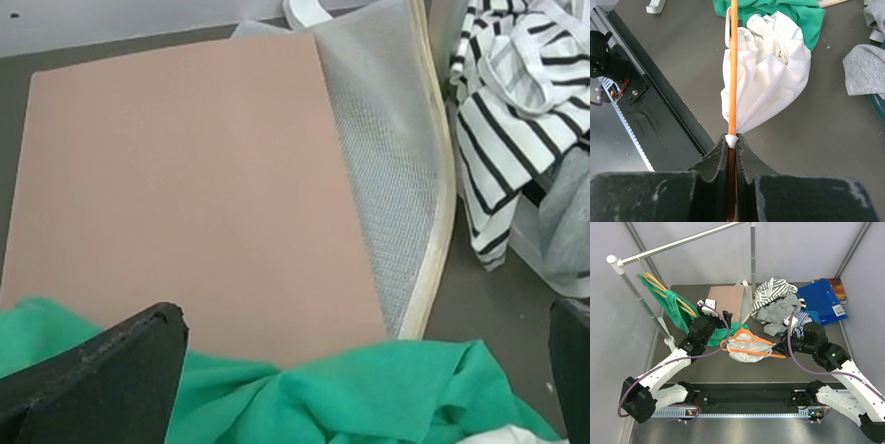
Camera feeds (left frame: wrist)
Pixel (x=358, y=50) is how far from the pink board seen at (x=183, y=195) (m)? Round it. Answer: 0.18 meters
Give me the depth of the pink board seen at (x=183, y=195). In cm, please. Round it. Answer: 46 centimeters
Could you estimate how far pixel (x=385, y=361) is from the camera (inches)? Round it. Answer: 13 inches
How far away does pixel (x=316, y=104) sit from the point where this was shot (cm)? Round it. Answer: 50 centimeters
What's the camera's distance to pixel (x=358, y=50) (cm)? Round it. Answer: 51 centimeters
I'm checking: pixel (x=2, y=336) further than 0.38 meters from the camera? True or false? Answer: False
